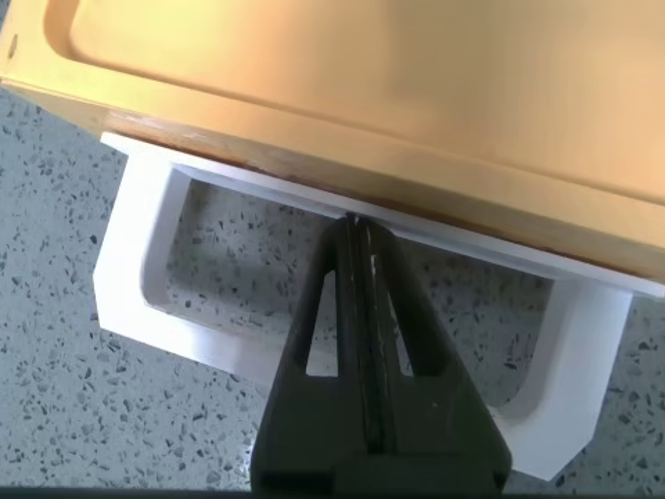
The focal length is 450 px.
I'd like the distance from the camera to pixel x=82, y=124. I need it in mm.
124 millimetres
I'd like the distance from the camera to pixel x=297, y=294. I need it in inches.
6.7 inches
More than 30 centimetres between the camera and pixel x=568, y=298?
no
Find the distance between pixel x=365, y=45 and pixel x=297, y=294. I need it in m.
0.097 metres
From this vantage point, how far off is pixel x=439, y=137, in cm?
9.2 centimetres
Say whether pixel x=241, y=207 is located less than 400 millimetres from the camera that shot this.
yes
